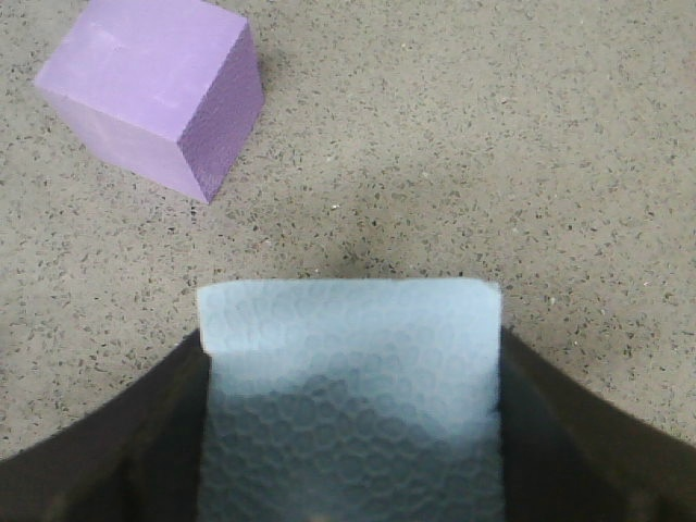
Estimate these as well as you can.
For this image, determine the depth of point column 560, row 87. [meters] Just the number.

0.280

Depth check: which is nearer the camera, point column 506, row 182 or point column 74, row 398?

point column 74, row 398

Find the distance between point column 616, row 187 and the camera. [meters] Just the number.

0.263

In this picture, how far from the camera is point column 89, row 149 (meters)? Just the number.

0.243

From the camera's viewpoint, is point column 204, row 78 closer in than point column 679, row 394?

yes

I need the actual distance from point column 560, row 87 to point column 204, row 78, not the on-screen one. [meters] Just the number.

0.183

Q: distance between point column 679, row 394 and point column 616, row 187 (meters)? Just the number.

0.098

